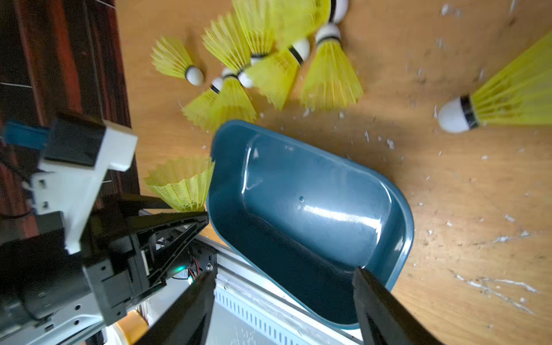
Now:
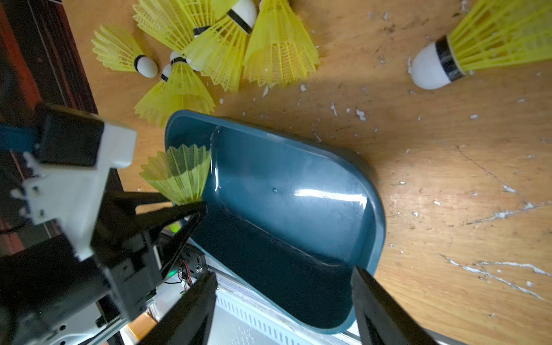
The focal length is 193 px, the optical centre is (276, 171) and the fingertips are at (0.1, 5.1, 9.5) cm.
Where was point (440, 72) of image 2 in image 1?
[462, 121]
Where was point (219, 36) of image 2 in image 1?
[279, 66]
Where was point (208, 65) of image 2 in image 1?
[267, 87]
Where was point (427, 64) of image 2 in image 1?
[452, 113]
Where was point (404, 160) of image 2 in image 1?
[424, 185]
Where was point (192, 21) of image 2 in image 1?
[251, 47]
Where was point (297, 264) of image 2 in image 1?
[315, 269]
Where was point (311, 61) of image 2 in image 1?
[352, 94]
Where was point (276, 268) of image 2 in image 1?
[297, 269]
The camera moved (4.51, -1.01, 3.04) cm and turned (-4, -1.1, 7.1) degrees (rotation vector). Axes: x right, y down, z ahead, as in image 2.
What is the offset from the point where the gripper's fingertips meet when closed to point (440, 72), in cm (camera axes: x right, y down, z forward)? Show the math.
Same point in image 1: (462, 121)
Lens distortion: small
With the camera's turn undone = (462, 121) rotated by (4, 1.1, -7.1) degrees = (465, 81)
Shift in x = 465 - 440 = 25 px
Pixels from centre = 465 - 276 = 189 px
Depth = (focal length * move right - pixels from centre * move ahead) / shift = (193 * 4.51 - 189 * 3.04) / 25 = (870.43 - 574.56) / 25 = 295.87 / 25 = 11.8 cm
Right of the camera: about 10.0 cm
Down from the camera: about -5.7 cm
From the fingertips = (right, down, depth) - fingertips = (10.0, -5.7, 11.8) - (0.1, 5.1, 9.5) = (9.9, -10.8, 2.3) cm
Would closing now pinch that exact spot? no
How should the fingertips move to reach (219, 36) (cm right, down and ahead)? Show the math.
Same point in image 1: (279, 66)
Lens distortion: small
With the camera's turn undone = (279, 66) rotated by (4, 1.1, -7.1) degrees = (268, 48)
Shift in x = 268 - 219 = 49 px
Pixels from centre = 268 - 276 = -8 px
Depth = (focal length * move right - pixels from centre * move ahead) / shift = (193 * 4.51 - (-8) * 3.04) / 49 = (870.43 - (-24.32)) / 49 = 894.75 / 49 = 18.3 cm
Right of the camera: about -5.4 cm
Down from the camera: about -12.0 cm
From the fingertips = (right, down, depth) - fingertips = (-5.4, -12.0, 18.3) - (0.1, 5.1, 9.5) = (-5.5, -17.1, 8.8) cm
Would closing now pinch that exact spot? no
